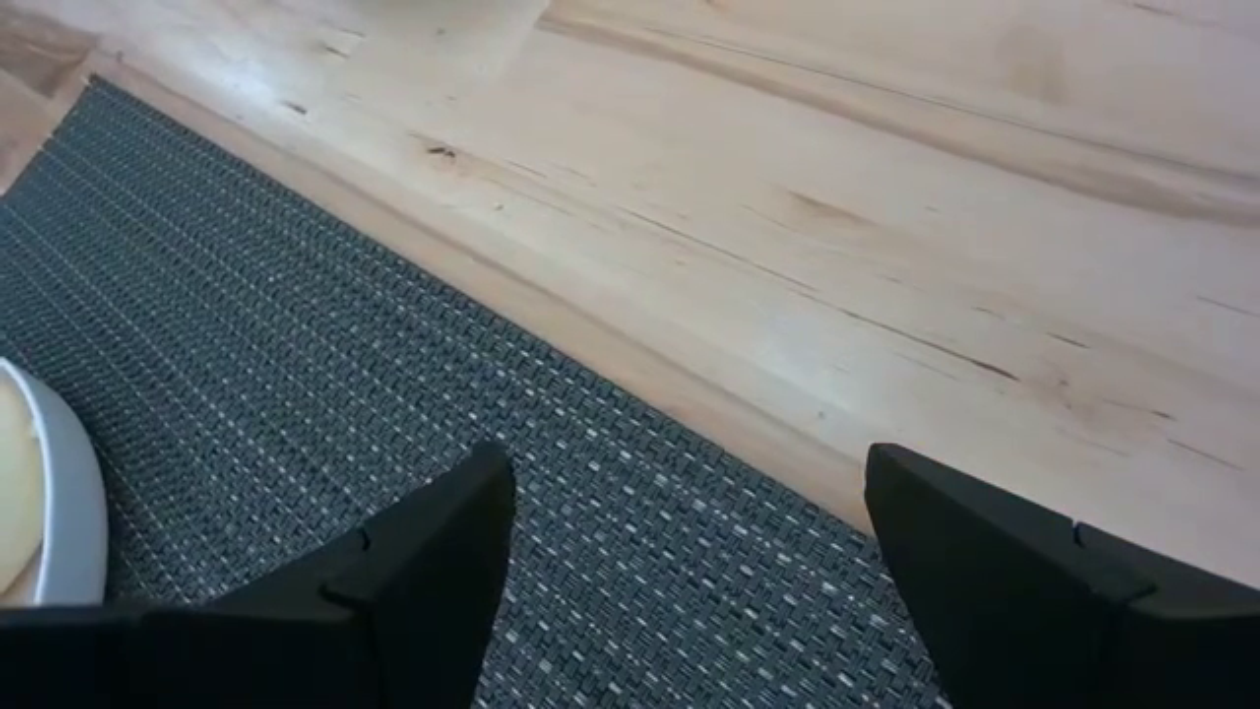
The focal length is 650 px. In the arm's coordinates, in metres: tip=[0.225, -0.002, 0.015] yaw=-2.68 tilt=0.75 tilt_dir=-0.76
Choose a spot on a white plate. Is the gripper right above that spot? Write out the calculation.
White plate: pixel (63, 578)
Spot straight below the gripper: (728, 493)
Error right in the picture ≈ -0.178 m
Error up in the picture ≈ -0.018 m
Picture right, in the arm's axes = (cos(yaw), sin(yaw)) = (cos(-2.68), sin(-2.68)) = (-0.895, -0.445)
Picture up, in the arm's axes = (-sin(yaw), cos(yaw)) = (0.445, -0.895)
Move = error right × picture right + error up × picture up = -0.178 × (-0.895, -0.445) + (-0.018) × (0.445, -0.895) = (0.151, 0.095) m
Goal = tip + move = (0.225, -0.002) + (0.151, 0.095) = (0.376, 0.093) m
Length of the move = √(0.151² + 0.095²) = 0.178 m
Lined up (within 0.02 m)? 0.178 ≥ 0.02, so no
